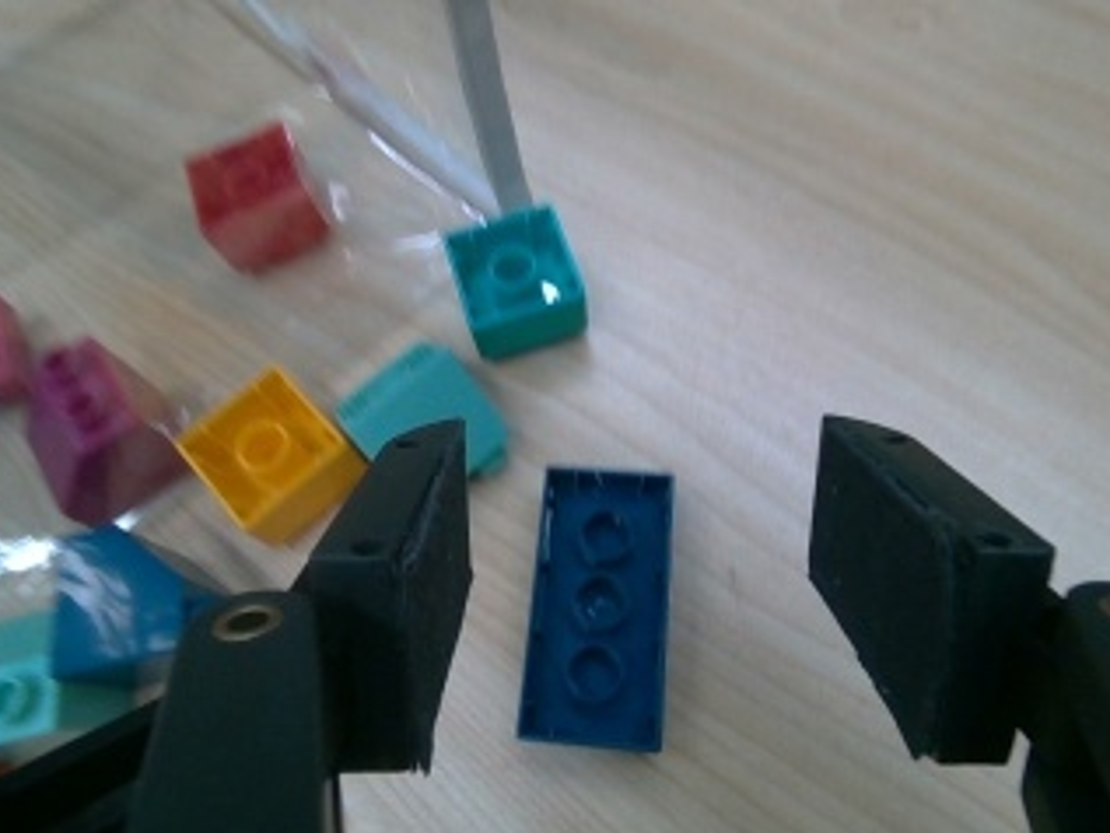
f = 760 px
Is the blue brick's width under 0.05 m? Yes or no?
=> yes
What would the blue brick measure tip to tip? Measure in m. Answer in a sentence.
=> The overall length of the blue brick works out to 0.062 m.
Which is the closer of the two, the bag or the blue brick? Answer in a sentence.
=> Between the bag and the blue brick, the one more in the foreground is the blue brick.
